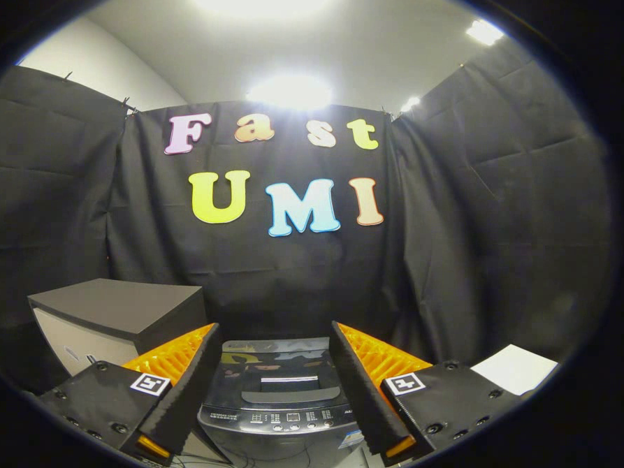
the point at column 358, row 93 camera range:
2.604m.
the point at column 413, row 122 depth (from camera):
1.166m.
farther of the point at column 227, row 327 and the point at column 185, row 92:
The point at column 185, row 92.
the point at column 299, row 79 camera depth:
2.325m.
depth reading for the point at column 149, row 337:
0.244m.
